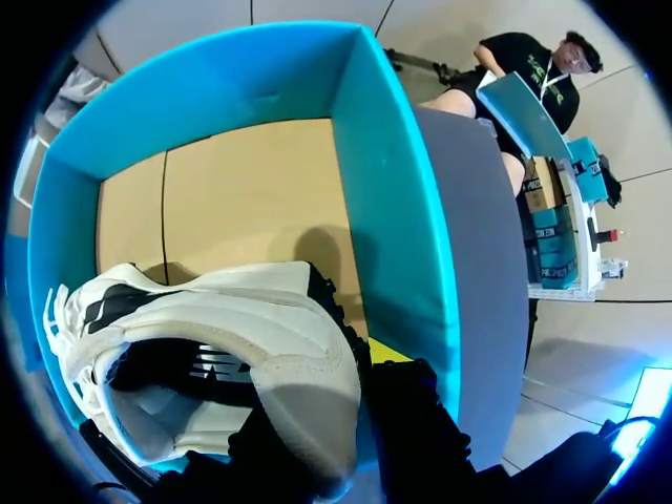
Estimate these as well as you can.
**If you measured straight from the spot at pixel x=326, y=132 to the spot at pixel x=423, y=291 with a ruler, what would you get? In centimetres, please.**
20.9 cm.

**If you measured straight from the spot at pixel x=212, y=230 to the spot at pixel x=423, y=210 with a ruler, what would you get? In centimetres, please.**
19.9 cm.

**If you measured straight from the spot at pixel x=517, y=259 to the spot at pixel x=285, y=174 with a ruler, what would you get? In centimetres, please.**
37.6 cm.

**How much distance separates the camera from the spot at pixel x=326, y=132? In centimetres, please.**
22.6 cm.

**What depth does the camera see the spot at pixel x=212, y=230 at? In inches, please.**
7.6 in.

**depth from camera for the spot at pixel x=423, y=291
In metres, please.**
0.115 m.

